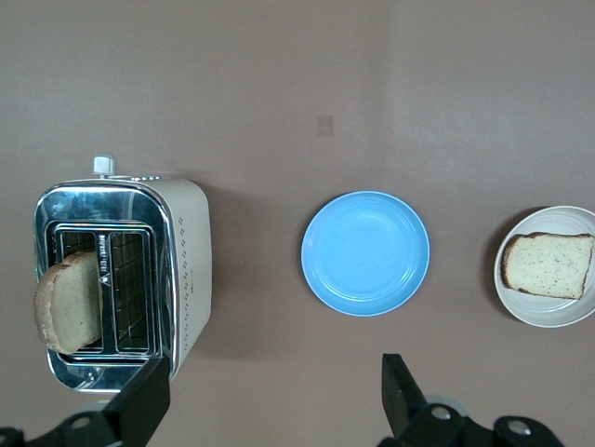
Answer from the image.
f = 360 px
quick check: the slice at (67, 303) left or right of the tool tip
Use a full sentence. Horizontally, the slice at (67, 303) is offset from the gripper to the left.
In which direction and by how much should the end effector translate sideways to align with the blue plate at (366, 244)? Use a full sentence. The side-to-side move that centers the gripper on the blue plate is 0.114 metres right.
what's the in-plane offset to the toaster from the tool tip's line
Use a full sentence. Pointing the fingers straight at the toaster calls for a shift of 0.156 metres left and 0.042 metres up.
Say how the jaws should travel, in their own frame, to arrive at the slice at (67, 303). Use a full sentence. The hand-frame displacement from the fingertips to the slice at (67, 303) is 0.236 metres left, 0.036 metres down and 0.209 metres forward.
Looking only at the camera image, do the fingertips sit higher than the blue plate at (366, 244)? No.
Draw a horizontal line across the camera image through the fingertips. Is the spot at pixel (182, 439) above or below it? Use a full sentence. The spot at pixel (182, 439) appears below the fingertips in the camera image.
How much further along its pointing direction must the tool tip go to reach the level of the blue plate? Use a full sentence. Ignoring sideways offset, the blue plate is ahead of the fingertips along the gripper's axis by 0.407 metres.
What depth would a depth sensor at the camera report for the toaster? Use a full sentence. The camera sees the toaster at a depth of 0.385 metres.
